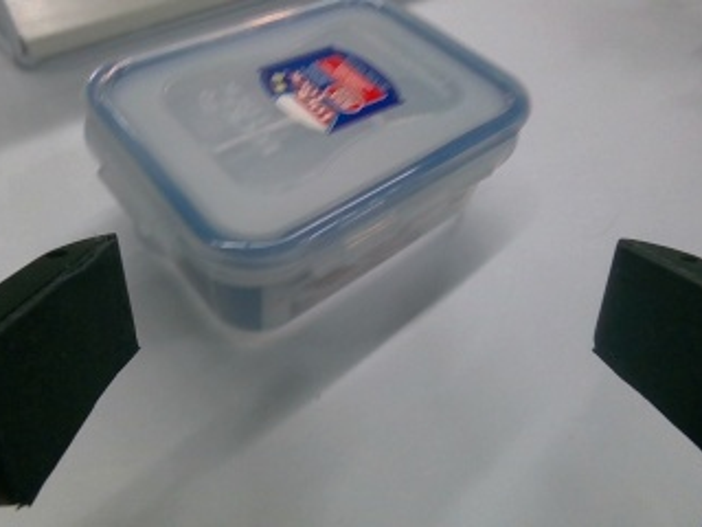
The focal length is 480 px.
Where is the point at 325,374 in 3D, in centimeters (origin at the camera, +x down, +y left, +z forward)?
(3.4, 0.8, 14.4)

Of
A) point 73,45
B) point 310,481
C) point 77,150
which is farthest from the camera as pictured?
point 73,45

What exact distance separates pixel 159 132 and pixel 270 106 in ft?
0.11

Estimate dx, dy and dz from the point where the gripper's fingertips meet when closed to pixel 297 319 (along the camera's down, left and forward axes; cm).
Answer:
(1.6, 2.3, 4.2)

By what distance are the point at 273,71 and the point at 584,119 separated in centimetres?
17.4

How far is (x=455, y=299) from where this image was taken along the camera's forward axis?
167 mm

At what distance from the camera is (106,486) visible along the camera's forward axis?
11.8 centimetres

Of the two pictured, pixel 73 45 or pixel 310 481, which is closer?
pixel 310 481

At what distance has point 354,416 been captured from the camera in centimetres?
13.8

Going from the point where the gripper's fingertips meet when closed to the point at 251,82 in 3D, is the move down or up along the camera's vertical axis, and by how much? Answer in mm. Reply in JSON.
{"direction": "up", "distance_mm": 58}

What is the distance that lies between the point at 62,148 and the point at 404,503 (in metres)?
0.18

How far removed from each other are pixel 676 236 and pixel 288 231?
0.571 feet

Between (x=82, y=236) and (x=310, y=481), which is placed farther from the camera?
(x=82, y=236)

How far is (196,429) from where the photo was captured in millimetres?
129

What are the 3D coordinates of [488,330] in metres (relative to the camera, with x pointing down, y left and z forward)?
(0.022, -0.046, 0.161)

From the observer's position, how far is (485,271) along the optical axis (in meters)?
0.18

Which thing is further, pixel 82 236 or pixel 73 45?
pixel 73 45

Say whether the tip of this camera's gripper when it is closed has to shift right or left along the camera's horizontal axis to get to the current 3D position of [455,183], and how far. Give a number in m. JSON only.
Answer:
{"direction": "right", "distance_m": 0.028}

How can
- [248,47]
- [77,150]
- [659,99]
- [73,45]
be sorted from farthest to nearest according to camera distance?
[659,99] > [73,45] > [77,150] > [248,47]

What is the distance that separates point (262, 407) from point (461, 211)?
10.9 cm

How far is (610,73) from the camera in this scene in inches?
11.02

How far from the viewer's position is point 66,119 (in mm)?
196

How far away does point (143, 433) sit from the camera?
0.13 metres

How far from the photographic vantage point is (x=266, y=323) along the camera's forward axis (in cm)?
14.6

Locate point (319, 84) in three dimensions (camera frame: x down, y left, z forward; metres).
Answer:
(-0.057, 0.010, 0.150)

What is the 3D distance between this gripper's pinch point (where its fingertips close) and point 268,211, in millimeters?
31
